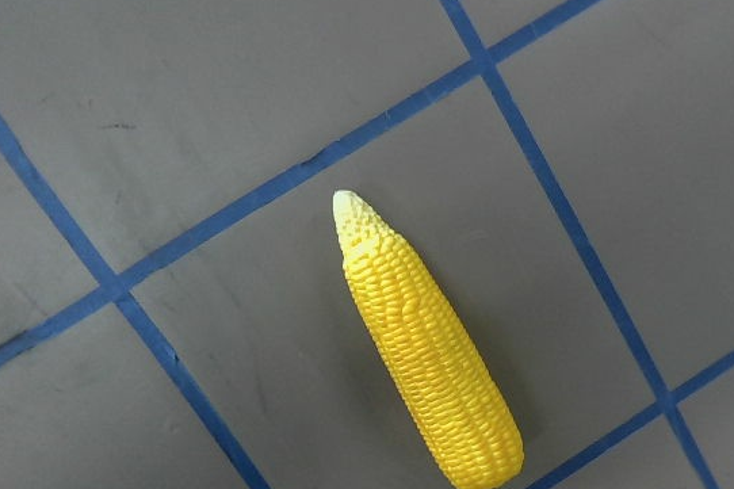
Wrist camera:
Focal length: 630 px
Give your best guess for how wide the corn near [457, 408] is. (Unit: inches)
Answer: 1.8
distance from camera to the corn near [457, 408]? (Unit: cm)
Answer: 33.0
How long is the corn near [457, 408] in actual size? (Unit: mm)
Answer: 180
